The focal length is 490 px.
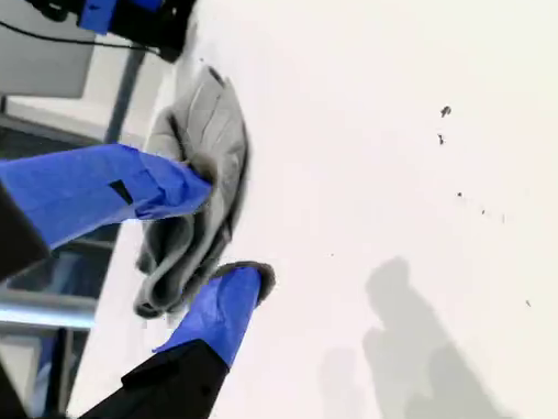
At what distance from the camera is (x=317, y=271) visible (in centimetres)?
16.7

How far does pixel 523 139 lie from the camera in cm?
10.3

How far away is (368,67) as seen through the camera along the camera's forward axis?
168 mm

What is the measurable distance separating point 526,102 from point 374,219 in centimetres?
5.3

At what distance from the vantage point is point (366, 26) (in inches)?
6.93

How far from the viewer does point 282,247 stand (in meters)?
0.198

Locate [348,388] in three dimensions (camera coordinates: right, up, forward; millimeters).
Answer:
(19, -49, 136)

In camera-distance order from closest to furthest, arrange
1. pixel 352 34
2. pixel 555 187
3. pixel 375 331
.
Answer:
pixel 555 187, pixel 375 331, pixel 352 34

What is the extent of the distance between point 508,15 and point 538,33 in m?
0.012

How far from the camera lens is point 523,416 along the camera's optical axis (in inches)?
3.49

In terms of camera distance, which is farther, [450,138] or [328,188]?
[328,188]

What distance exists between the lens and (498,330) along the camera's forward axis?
98 mm

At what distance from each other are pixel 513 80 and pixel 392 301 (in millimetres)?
60

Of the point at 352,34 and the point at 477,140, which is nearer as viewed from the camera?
the point at 477,140

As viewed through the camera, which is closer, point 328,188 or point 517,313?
point 517,313

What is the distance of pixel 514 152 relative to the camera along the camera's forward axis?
0.343 ft

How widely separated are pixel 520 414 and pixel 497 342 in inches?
0.54

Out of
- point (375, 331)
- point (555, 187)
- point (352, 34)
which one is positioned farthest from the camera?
point (352, 34)

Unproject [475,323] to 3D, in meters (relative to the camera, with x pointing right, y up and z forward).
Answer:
(0.041, -0.024, 0.103)

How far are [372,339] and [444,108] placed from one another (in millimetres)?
63

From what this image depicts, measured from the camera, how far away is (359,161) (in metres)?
0.159

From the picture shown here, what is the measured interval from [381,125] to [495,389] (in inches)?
3.30

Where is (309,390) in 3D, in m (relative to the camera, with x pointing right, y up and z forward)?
(0.009, -0.057, 0.154)
